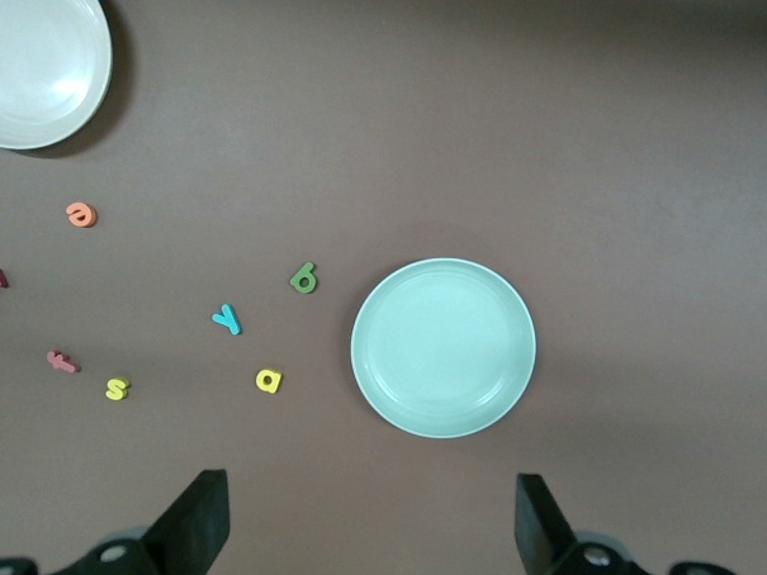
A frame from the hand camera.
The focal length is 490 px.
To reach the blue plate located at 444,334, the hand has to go right.
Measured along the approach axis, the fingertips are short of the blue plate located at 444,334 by 38.3 centimetres.
